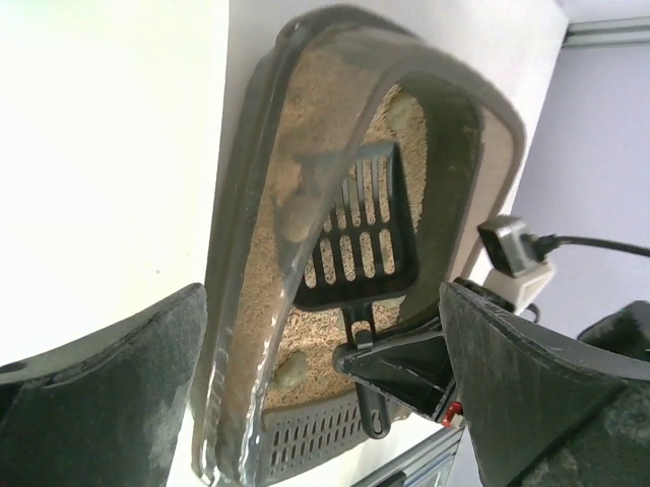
Question: Find out if the spot at pixel (313, 407) is farther than 70cm from the camera
Write 1 for yes and 0 for no.
Answer: 0

Question: The spot at pixel (518, 16) and the grey slotted panel at (306, 437): distance? Answer in a sentence.
Answer: That's roughly 53.9cm.

Question: How much further from the lens than the spot at pixel (60, 357) is the scoop at (361, 245)? Tell me briefly.
Answer: by 22.1cm

Question: camera to the grey slotted panel at (306, 437) distance pls
Tell me briefly.
Answer: 31.5cm or so.

Question: I want to know how far the spot at pixel (531, 393) is from the camera. Tell me briefly.
Answer: 8.3cm, roughly.

Question: What is the Euclidean distance between the spot at pixel (531, 393) and the scoop at (361, 245)? Answer in a sentence.
Answer: It's about 22.2cm.

Question: between the spot at pixel (436, 64) and the spot at pixel (387, 121) which is further from camera
Answer in a sentence.
Answer: The spot at pixel (387, 121) is further.

Question: Work out how far the spot at pixel (355, 441) is from the camera's viewpoint. Answer in a sentence.
Answer: It's 36.6cm away.

